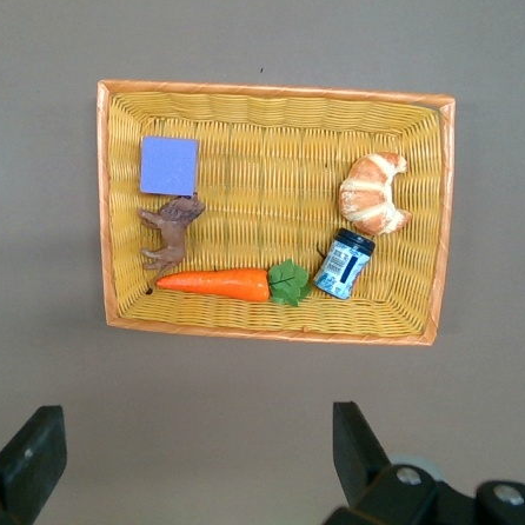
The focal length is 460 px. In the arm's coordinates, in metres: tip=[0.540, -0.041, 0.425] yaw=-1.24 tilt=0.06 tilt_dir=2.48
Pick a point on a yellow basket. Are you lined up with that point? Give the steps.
Yellow basket: at (279, 147)
Spot straight below the gripper: (237, 241)
Error right in the picture ~ 0.053 m
Error up in the picture ~ 0.116 m
Picture right, in the arm's axes = (cos(yaw), sin(yaw)) = (cos(-1.24), sin(-1.24)) = (0.325, -0.946)
Picture up, in the arm's axes = (-sin(yaw), cos(yaw)) = (0.946, 0.325)
Move = error right * picture right + error up * picture up = 0.053 * (0.325, -0.946) + 0.116 * (0.946, 0.325) = (0.127, -0.012) m
New position = tip + move = (0.540, -0.041) + (0.127, -0.012) = (0.667, -0.053) m
Length of the move = sqrt(0.127**2 + (-0.012)**2) = 0.128 m
Lined up (within 0.02 m)? 0.128 >= 0.02, so no
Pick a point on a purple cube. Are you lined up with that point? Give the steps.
Purple cube: at (170, 159)
Spot straight below the gripper: (237, 241)
Error right in the picture ~ -0.070 m
Error up in the picture ~ 0.100 m
Picture right, in the arm's axes = (cos(yaw), sin(yaw)) = (cos(-1.24), sin(-1.24)) = (0.325, -0.946)
Picture up, in the arm's axes = (-sin(yaw), cos(yaw)) = (0.946, 0.325)
Move = error right * picture right + error up * picture up = -0.070 * (0.325, -0.946) + 0.100 * (0.946, 0.325) = (0.072, 0.099) m
New position = tip + move = (0.540, -0.041) + (0.072, 0.099) = (0.612, 0.058) m
Length of the move = sqrt(0.072**2 + 0.099**2) = 0.122 m
Lined up (within 0.02 m)? 0.122 >= 0.02, so no
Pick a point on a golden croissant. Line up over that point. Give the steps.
Golden croissant: at (365, 198)
Spot straight below the gripper: (237, 241)
Error right in the picture ~ 0.149 m
Error up in the picture ~ 0.056 m
Picture right, in the arm's axes = (cos(yaw), sin(yaw)) = (cos(-1.24), sin(-1.24)) = (0.325, -0.946)
Picture up, in the arm's axes = (-sin(yaw), cos(yaw)) = (0.946, 0.325)
Move = error right * picture right + error up * picture up = 0.149 * (0.325, -0.946) + 0.056 * (0.946, 0.325) = (0.101, -0.123) m
New position = tip + move = (0.540, -0.041) + (0.101, -0.123) = (0.641, -0.164) m
Length of the move = sqrt(0.101**2 + (-0.123)**2) = 0.159 m
Already lined up (within 0.02 m)? 0.159 >= 0.02, so no
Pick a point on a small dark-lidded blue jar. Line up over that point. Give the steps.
Small dark-lidded blue jar: at (350, 253)
Spot straight below the gripper: (237, 241)
Error right in the picture ~ 0.133 m
Error up in the picture ~ -0.009 m
Picture right, in the arm's axes = (cos(yaw), sin(yaw)) = (cos(-1.24), sin(-1.24)) = (0.325, -0.946)
Picture up, in the arm's axes = (-sin(yaw), cos(yaw)) = (0.946, 0.325)
Move = error right * picture right + error up * picture up = 0.133 * (0.325, -0.946) + (-0.009) * (0.946, 0.325) = (0.035, -0.129) m
New position = tip + move = (0.540, -0.041) + (0.035, -0.129) = (0.575, -0.170) m
Length of the move = sqrt(0.035**2 + (-0.129)**2) = 0.134 m
Already lined up (within 0.02 m)? 0.134 >= 0.02, so no
